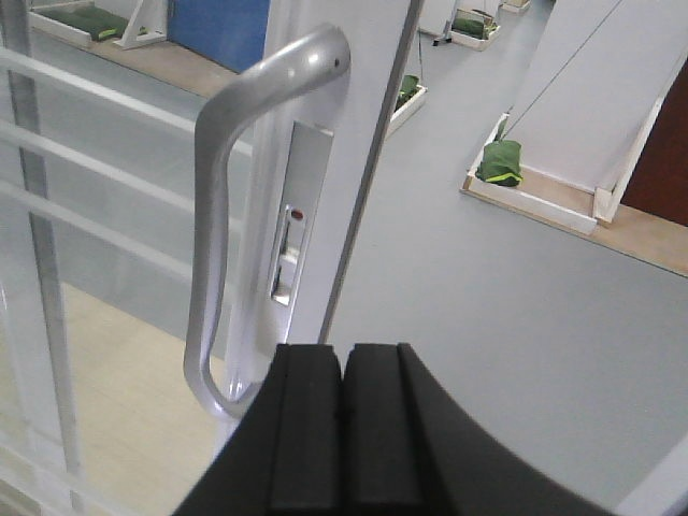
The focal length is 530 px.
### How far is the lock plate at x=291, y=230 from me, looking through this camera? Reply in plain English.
Roughly 38.7 cm.

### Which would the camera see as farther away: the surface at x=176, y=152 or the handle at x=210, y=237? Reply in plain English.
It would be the surface at x=176, y=152.

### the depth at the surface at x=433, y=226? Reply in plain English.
Roughly 232.9 cm.

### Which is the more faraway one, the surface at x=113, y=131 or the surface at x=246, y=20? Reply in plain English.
The more distant is the surface at x=113, y=131.

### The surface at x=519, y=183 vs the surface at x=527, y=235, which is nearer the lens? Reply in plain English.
The surface at x=527, y=235 is the nearer one.

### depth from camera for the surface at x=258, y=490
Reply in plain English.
Somewhere near 7.5 cm.

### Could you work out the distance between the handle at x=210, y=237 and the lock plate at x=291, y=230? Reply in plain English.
That's roughly 7.2 cm.

